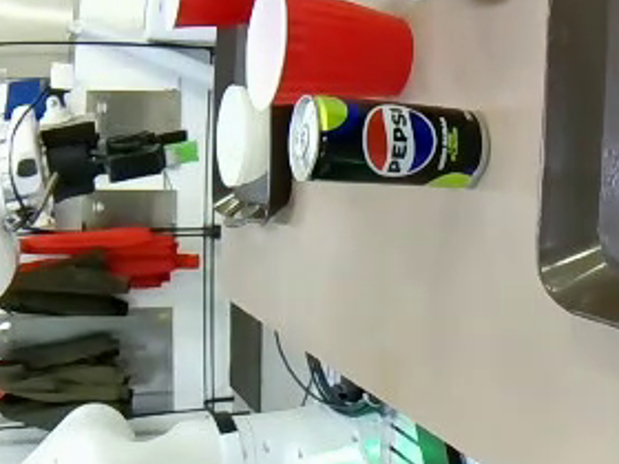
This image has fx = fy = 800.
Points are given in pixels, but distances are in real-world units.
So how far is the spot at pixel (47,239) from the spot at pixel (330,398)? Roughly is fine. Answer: ~328 cm
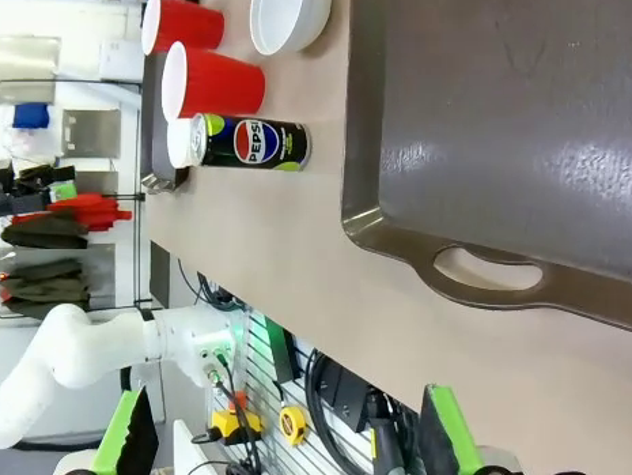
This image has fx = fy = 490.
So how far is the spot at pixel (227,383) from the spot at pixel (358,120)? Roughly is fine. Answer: ~74 cm
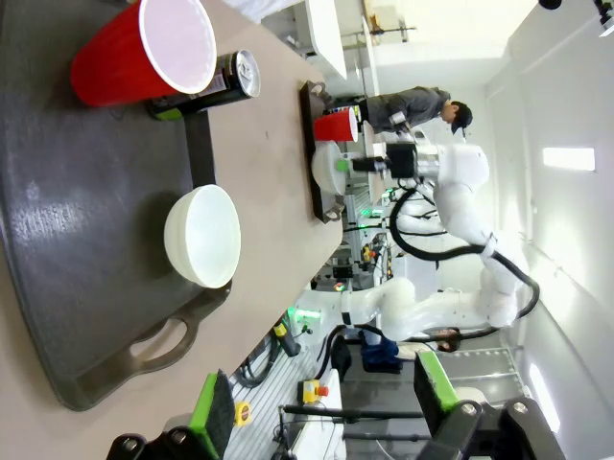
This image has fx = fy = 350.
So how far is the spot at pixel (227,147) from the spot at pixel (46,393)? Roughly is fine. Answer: ~42 cm
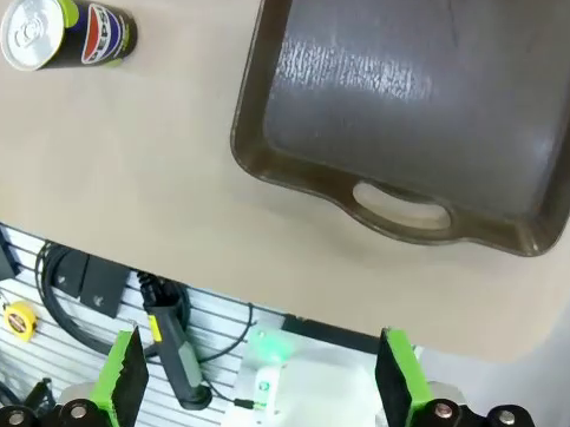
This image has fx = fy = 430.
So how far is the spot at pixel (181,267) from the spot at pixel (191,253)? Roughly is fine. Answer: ~2 cm
